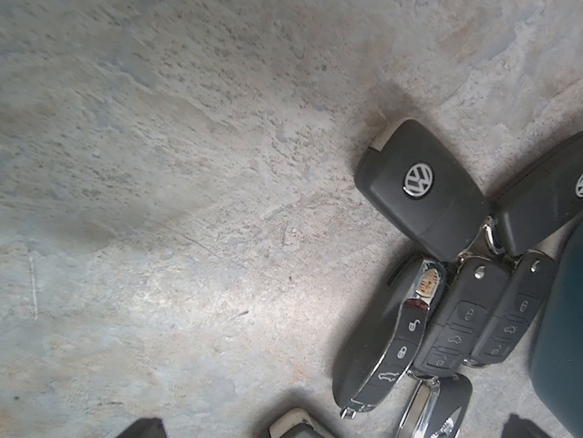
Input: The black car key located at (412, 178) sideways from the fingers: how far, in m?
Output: 0.028 metres to the right
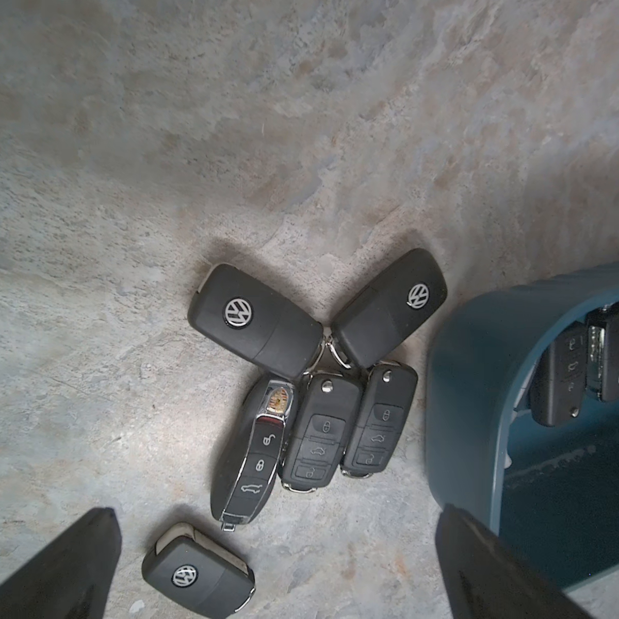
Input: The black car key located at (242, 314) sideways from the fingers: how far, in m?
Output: 0.016 metres to the left
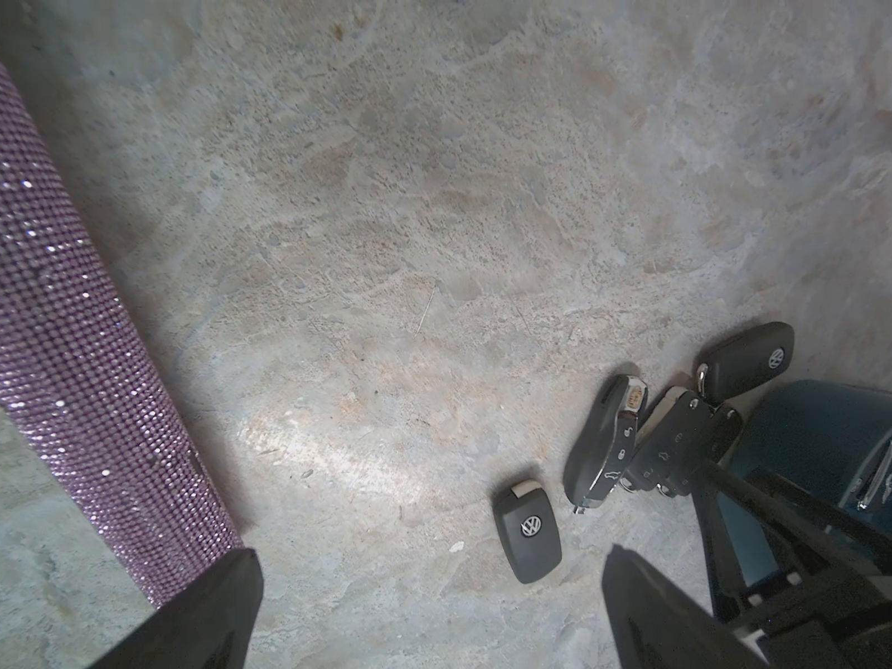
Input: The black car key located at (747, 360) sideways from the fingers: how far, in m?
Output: 0.189 metres to the right
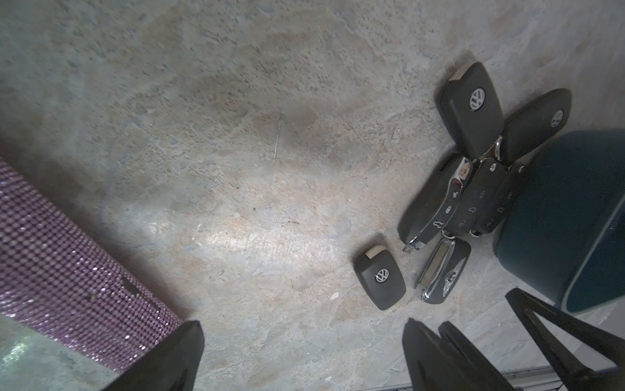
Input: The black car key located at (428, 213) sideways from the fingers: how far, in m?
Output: 0.097 metres to the right
